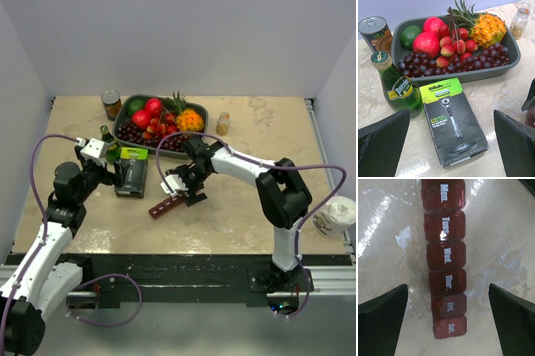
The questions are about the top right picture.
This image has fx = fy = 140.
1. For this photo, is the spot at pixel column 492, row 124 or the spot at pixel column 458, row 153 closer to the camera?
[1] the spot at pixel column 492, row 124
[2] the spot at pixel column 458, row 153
[2] the spot at pixel column 458, row 153
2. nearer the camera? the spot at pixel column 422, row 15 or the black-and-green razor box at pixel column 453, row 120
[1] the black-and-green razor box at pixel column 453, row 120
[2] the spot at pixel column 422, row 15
[1] the black-and-green razor box at pixel column 453, row 120
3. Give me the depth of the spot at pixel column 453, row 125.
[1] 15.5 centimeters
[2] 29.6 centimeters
[2] 29.6 centimeters
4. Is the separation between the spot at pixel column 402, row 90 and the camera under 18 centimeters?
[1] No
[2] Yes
[1] No
